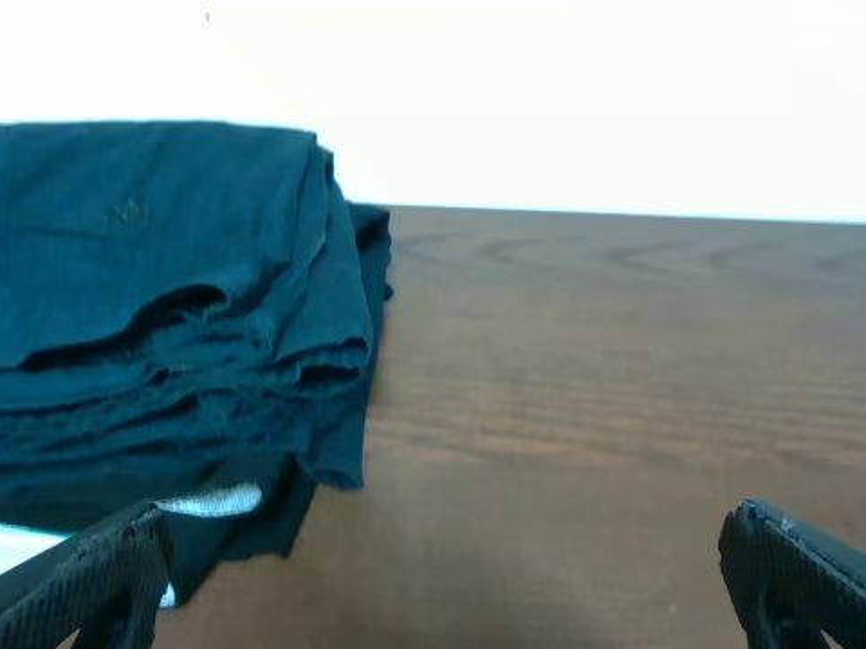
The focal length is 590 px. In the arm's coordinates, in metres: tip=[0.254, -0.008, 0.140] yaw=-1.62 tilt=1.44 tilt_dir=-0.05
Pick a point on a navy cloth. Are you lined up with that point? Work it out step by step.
Navy cloth: pixel (127, 269)
Going straight down, the gripper lands: below the picture
Offset right in the picture ~ -0.158 m
Offset up in the picture ~ 0.196 m
Picture right, in the arm's axes = (cos(yaw), sin(yaw)) = (cos(-1.62), sin(-1.62)) = (-0.049, -0.999)
Picture up, in the arm's axes = (-sin(yaw), cos(yaw)) = (0.999, -0.049)
Move = offset right * picture right + offset up * picture up = -0.158 * (-0.049, -0.999) + 0.196 * (0.999, -0.049) = (0.204, 0.148) m
New position = tip + move = (0.254, -0.008) + (0.204, 0.148) = (0.458, 0.140) m
Length of the move = sqrt(0.204**2 + 0.148**2) = 0.252 m
Lined up (within 0.02 m)? 0.252 >= 0.02, so no
